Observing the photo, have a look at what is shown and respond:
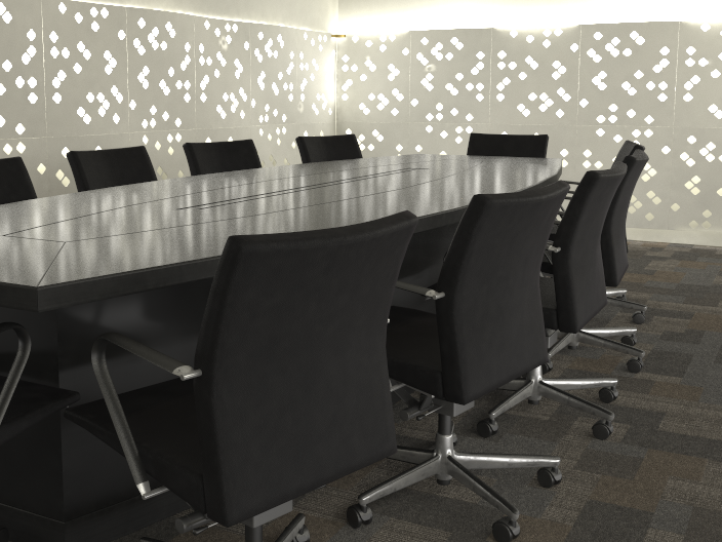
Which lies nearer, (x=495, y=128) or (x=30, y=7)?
(x=30, y=7)

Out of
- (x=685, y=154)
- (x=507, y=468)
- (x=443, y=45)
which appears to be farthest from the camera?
(x=443, y=45)

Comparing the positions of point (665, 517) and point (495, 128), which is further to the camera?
point (495, 128)

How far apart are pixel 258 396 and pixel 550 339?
1.51 metres

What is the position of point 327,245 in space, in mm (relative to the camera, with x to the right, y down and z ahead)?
(-51, -38, 1370)

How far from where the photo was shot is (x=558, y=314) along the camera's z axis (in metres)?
2.54

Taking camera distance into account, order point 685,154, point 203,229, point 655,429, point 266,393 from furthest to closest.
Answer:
point 685,154
point 655,429
point 203,229
point 266,393

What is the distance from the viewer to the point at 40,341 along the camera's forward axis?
1.82 metres

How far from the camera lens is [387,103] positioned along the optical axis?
6.77 metres

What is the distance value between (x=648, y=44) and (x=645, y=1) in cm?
32

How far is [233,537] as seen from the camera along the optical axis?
6.57ft

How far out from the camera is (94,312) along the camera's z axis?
186cm

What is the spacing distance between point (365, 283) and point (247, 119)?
4.37m

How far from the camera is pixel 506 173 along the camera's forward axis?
11.5 ft

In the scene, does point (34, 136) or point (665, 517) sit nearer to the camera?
point (665, 517)

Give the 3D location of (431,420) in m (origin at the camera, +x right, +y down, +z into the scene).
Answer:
(0.21, 0.44, 2.75)

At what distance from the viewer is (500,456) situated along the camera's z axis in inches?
88.7

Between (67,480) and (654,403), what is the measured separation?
1857mm

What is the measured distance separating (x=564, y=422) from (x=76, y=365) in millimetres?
1510

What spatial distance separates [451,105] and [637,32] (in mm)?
1315

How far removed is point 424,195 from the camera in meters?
2.73

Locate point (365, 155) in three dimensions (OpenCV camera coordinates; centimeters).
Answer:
(3, -86, 675)

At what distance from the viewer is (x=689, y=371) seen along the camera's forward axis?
3.28 metres
